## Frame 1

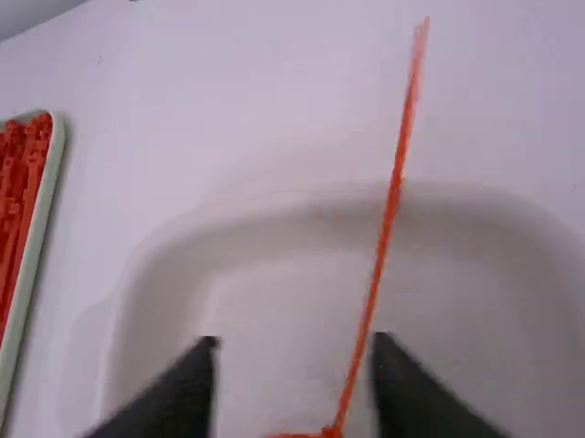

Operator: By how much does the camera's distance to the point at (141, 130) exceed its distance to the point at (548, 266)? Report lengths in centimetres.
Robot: It's 15.0 cm deeper.
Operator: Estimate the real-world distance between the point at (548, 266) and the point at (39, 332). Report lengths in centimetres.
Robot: ~29.3 cm
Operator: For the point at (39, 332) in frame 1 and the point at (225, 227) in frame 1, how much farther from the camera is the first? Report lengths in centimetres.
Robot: Approximately 7.3 cm.
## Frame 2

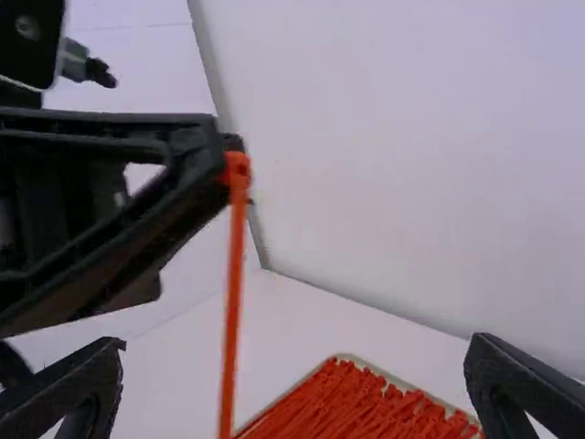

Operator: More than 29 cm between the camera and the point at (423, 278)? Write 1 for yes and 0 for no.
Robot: 1
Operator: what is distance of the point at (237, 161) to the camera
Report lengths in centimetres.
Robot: Around 9.2 cm.
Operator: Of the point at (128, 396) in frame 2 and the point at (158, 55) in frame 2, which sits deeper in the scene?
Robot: The point at (158, 55) in frame 2.
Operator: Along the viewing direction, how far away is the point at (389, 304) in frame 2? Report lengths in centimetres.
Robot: The depth is 67.7 cm.
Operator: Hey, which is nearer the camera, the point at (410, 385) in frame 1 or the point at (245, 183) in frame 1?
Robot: The point at (410, 385) in frame 1 is in front.
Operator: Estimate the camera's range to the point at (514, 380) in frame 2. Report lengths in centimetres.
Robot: The camera is 7.4 cm from the point at (514, 380) in frame 2.
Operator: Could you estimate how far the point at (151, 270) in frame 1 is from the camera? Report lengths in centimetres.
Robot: The point at (151, 270) in frame 1 sits about 17.6 cm away.
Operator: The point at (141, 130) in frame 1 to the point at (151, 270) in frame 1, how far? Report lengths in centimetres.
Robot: Best guess: 13.5 cm.
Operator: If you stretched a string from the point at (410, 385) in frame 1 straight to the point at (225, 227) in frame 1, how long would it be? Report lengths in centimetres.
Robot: Roughly 12.0 cm.
